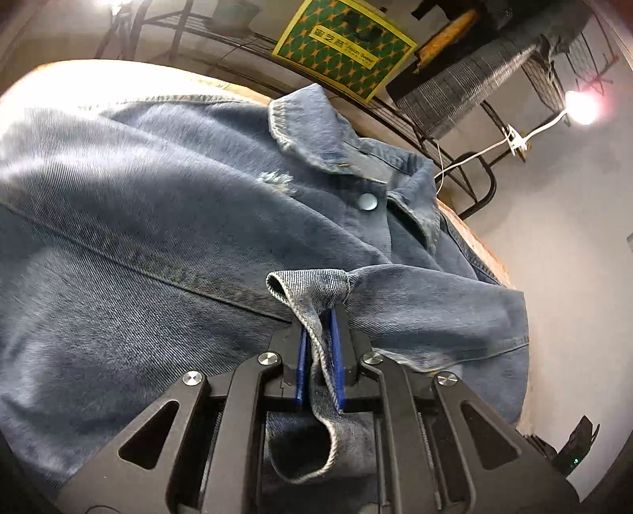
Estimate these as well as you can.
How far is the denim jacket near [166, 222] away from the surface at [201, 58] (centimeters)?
104.9
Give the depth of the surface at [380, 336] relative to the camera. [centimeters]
12.8
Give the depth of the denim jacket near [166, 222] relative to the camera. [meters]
0.100
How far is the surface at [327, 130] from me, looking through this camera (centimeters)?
19.1
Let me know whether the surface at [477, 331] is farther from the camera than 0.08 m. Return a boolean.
true
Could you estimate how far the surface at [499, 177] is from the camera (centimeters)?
115.9
